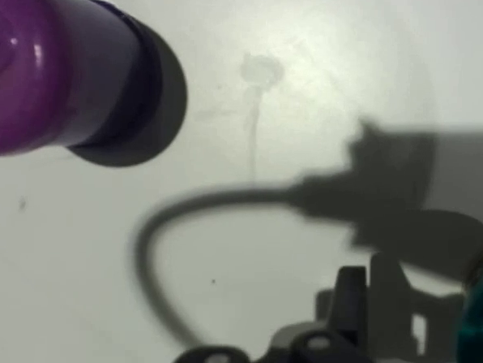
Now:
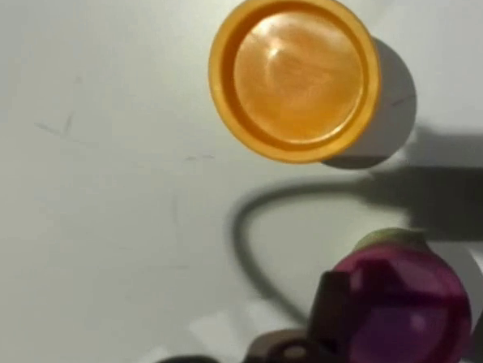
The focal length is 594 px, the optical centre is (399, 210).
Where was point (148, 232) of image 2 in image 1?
out of view
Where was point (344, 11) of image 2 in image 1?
out of view
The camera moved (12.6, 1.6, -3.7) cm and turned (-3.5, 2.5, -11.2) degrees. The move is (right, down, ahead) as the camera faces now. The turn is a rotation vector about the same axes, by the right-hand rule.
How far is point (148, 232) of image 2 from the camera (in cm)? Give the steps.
Match in image 1: out of view, so can't triangulate
Depth ≈ 23.7 cm
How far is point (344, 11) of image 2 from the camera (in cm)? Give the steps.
Match in image 1: out of view, so can't triangulate
Depth ≈ 16.9 cm
